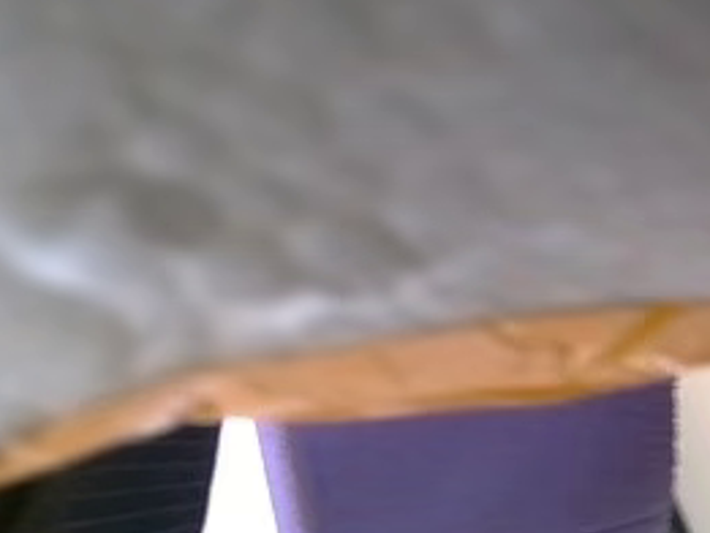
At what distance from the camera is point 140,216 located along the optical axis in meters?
0.048

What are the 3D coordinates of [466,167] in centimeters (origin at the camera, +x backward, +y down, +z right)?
(-4.8, -0.4, 0.5)

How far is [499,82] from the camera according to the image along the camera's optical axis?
45mm

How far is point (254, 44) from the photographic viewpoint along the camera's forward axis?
1.71 inches

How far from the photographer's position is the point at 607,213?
50 millimetres

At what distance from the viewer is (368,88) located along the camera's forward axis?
4.5 cm

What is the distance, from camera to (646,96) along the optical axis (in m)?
0.045

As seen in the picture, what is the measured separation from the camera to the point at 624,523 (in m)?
0.096

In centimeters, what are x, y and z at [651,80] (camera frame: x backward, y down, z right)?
(-4.4, -0.8, 1.3)

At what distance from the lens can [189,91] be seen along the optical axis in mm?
45

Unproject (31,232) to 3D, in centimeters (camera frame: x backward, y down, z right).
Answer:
(-4.8, -0.2, -1.4)

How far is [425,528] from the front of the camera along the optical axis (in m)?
0.088

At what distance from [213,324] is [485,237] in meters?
0.014
